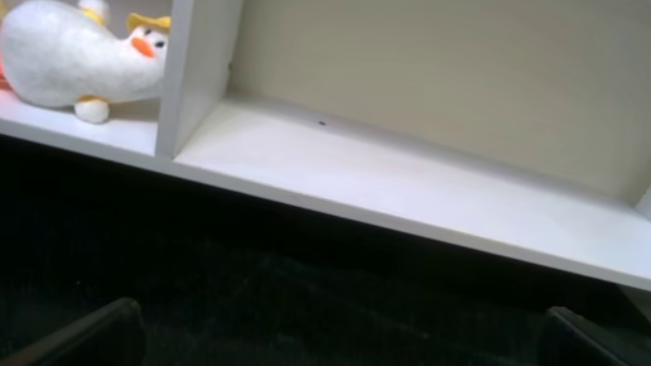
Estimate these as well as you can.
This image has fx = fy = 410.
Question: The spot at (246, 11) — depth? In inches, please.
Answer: 18.2in

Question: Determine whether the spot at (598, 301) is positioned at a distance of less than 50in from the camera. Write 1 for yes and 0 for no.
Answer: 1

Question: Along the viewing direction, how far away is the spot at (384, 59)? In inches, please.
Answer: 19.1in

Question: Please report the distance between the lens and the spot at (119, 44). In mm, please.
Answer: 322mm

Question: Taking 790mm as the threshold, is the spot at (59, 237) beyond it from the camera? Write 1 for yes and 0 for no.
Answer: 0

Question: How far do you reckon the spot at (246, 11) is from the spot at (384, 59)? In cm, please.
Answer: 16.5cm

